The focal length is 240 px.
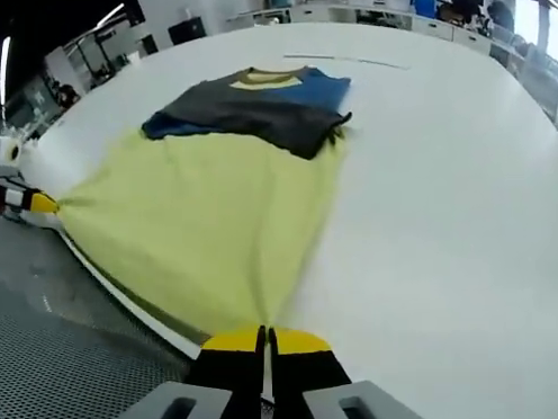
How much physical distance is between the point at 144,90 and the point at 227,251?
673mm

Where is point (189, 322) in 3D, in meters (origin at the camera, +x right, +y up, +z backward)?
(-0.063, -0.080, -0.148)

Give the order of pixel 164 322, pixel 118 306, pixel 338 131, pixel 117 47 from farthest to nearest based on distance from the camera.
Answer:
pixel 117 47
pixel 338 131
pixel 118 306
pixel 164 322

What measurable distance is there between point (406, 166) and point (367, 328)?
16.4 centimetres

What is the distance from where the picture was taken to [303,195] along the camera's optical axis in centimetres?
20.5

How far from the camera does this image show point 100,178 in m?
0.298

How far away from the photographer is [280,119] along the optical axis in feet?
0.892

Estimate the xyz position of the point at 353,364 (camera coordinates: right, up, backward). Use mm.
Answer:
(49, -97, -123)

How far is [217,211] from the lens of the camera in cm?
20.7

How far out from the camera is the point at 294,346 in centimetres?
8.7

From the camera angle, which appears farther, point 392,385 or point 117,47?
point 117,47

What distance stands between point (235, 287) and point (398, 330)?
118 millimetres

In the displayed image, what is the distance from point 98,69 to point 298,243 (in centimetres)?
844.9

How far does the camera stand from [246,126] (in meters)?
0.287

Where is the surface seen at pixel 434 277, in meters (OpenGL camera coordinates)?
(0.118, -0.049, -0.146)

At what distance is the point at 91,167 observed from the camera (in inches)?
13.88

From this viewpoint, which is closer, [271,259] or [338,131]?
[271,259]

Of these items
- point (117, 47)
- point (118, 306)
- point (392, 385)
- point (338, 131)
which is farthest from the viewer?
point (117, 47)

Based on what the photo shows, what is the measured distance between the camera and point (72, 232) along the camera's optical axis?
226 millimetres

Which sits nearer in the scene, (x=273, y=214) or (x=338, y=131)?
(x=273, y=214)

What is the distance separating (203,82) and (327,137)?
33.8 cm

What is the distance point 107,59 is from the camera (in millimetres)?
4817

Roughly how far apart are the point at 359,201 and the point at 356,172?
0.035m
